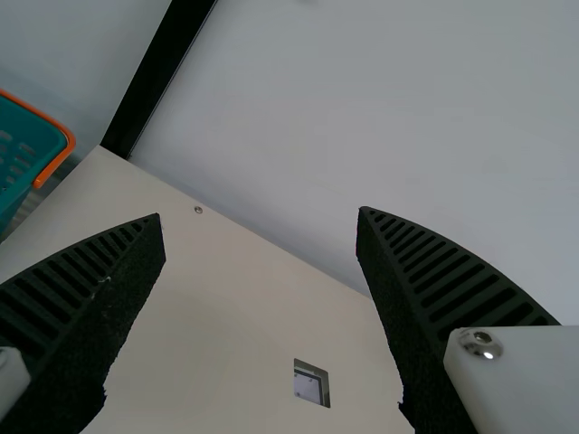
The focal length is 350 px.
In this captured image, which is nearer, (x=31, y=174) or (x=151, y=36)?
(x=31, y=174)

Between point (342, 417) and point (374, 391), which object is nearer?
point (342, 417)

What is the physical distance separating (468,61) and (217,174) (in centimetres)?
40.8

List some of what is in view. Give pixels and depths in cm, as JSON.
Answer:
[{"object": "teal basket", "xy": [27, 149], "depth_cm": 41.8}]

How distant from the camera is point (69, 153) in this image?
37.5cm

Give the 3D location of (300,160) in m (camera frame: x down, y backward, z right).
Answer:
(-0.082, -0.573, 0.018)

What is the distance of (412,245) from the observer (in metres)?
0.101

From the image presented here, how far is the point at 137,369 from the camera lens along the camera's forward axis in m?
0.344

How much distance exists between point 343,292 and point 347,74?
0.377 m

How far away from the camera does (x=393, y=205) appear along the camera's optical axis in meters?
0.625

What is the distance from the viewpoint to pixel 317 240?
0.670m

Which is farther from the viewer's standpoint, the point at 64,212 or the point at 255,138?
the point at 255,138

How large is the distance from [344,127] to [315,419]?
406 millimetres

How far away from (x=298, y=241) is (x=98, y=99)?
1.318 feet

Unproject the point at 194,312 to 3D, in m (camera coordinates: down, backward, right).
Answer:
(0.122, -0.425, -0.115)

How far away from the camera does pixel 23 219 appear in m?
0.376

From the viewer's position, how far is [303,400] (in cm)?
44.2

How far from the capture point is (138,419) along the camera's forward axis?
0.317m
